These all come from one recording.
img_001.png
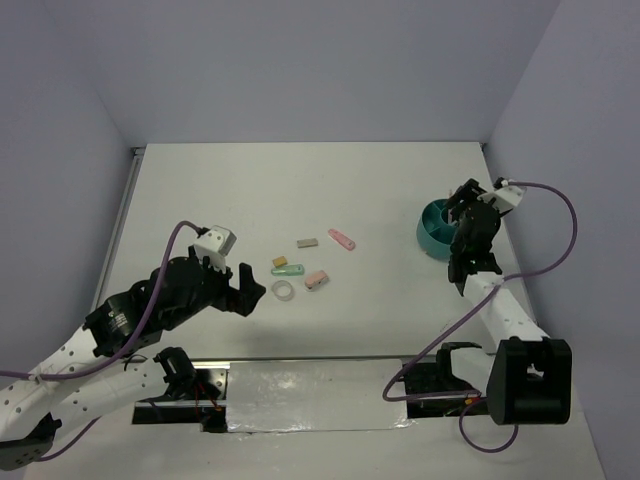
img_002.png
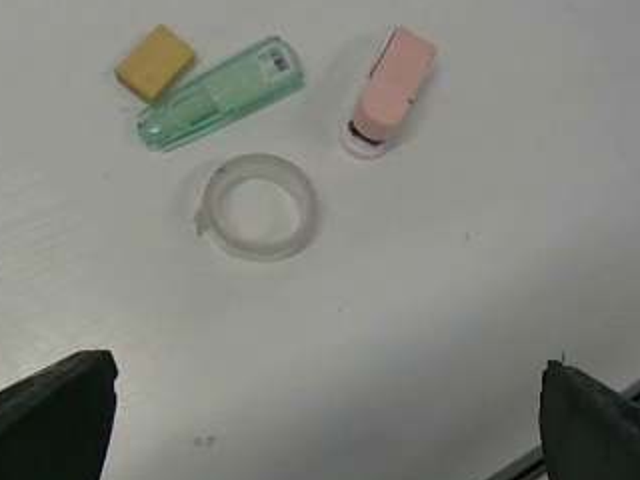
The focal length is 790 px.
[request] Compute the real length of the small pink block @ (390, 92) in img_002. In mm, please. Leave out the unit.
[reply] 58
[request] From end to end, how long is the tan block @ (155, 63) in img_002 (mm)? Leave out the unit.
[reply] 36
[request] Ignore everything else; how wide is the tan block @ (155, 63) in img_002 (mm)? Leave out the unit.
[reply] 25
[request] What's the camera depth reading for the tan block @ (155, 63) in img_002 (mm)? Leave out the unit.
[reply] 367
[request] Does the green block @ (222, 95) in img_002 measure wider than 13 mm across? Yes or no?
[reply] yes
